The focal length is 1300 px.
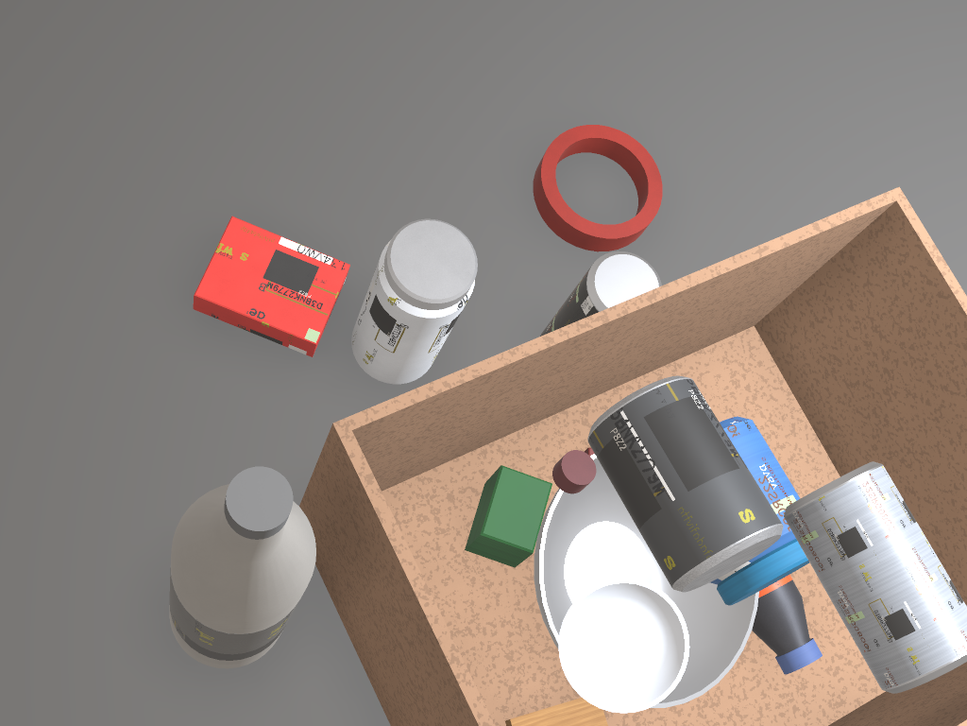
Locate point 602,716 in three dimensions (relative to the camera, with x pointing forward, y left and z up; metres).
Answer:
(0.873, -0.080, -0.238)

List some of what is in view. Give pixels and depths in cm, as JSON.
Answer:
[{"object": "can", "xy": [882, 578], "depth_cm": 73.5}, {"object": "bowl", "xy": [623, 646], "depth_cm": 81.9}]

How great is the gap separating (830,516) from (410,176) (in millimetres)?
429

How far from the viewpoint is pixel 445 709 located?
2.303ft

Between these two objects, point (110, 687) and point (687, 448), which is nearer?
point (687, 448)

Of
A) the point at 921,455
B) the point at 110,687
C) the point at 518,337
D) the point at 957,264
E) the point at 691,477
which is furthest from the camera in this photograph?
the point at 957,264

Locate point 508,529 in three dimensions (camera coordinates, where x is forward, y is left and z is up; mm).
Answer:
(864, -17, -111)

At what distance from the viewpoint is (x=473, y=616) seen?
35.06 inches

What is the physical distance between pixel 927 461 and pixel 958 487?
0.028 metres

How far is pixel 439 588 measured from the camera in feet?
2.926

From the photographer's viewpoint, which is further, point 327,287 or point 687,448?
point 327,287

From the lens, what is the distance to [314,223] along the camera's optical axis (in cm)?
96.8

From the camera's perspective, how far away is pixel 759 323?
3.324ft

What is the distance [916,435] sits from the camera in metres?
0.893

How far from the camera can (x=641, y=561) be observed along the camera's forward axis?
3.006 feet

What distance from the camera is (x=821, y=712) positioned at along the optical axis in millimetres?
924

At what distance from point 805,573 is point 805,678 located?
76 mm

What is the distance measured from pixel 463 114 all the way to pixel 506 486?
32.3 cm
